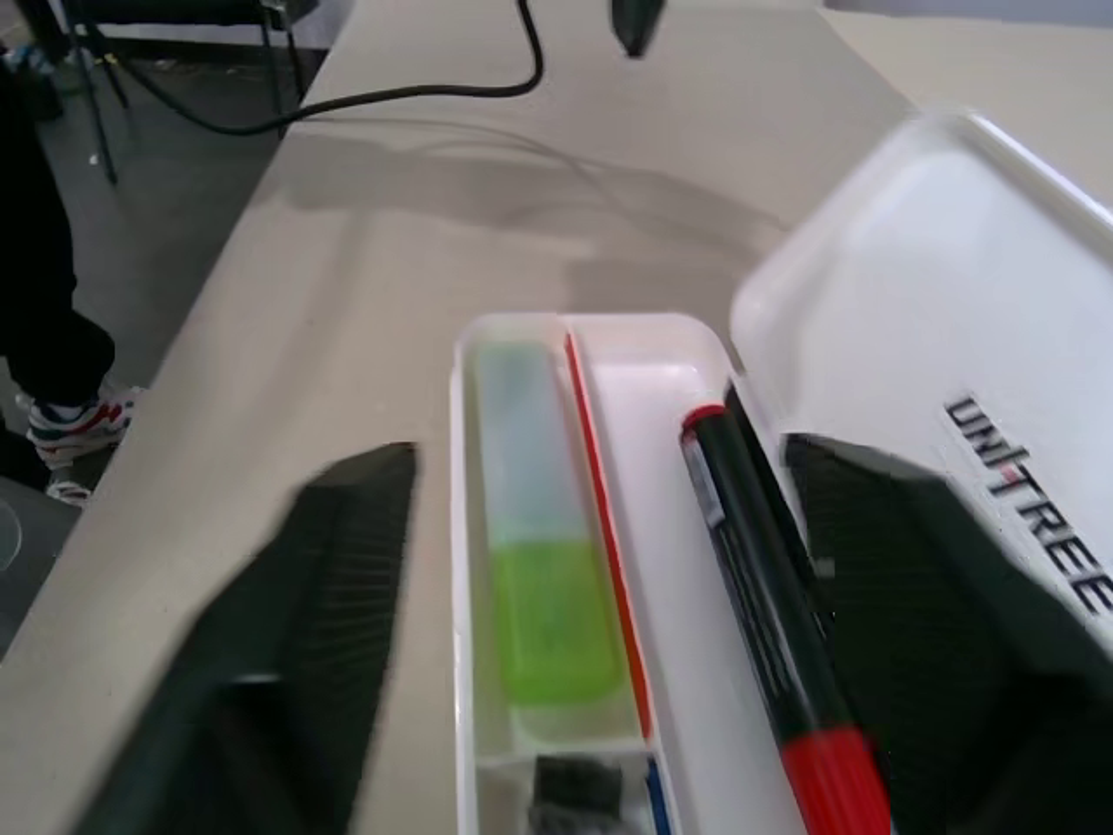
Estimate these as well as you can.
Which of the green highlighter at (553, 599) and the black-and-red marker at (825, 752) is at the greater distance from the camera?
the green highlighter
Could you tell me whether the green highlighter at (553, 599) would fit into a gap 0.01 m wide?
no
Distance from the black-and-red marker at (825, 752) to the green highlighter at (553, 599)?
6.5 cm
